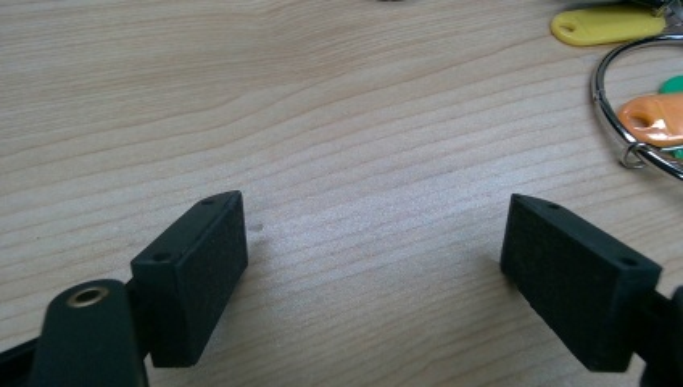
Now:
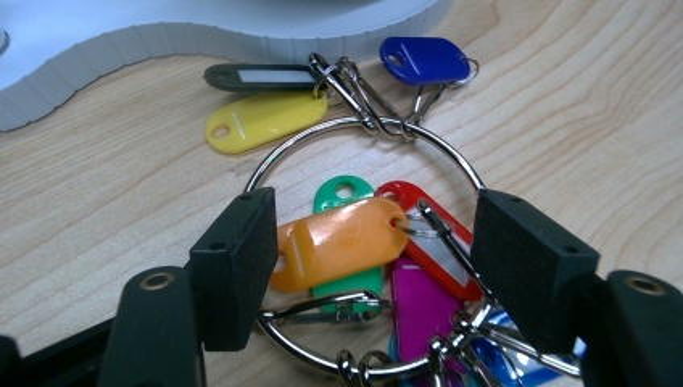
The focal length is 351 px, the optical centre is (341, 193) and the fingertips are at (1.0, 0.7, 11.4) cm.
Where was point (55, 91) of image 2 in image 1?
out of view
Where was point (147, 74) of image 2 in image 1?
out of view
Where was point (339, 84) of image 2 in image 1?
[675, 9]
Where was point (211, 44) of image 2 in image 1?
out of view
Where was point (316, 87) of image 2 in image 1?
[662, 8]
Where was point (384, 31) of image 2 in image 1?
out of view
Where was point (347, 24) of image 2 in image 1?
out of view
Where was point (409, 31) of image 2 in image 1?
out of view
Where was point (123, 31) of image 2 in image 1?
out of view
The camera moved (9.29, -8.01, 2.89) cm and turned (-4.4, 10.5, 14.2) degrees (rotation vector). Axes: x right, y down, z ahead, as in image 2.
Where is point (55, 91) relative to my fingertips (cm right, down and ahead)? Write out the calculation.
Match in image 1: out of view, so can't triangulate
Depth by eye: about 12.8 cm
Right of the camera: about -10.6 cm
Down from the camera: about -3.8 cm
From the fingertips = (right, down, depth) - fingertips = (-10.6, -3.8, 12.8) - (1.0, 0.7, 11.4) = (-11.6, -4.5, 1.4) cm
Would the fingertips close on that exact spot? no
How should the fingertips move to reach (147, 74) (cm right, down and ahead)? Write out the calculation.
Match in image 1: out of view, so can't triangulate
Depth by eye: about 14.2 cm
Right of the camera = (x - centre x) * depth / focal length = (147 - 341) * 14.2 / 351 = -7.8 cm
Down from the camera = (y - centre y) * depth / focal length = (74 - 193) * 14.2 / 351 = -4.8 cm
From the fingertips = (right, down, depth) - fingertips = (-7.8, -4.8, 14.2) - (1.0, 0.7, 11.4) = (-8.8, -5.5, 2.8) cm
Would the fingertips close on that exact spot? no
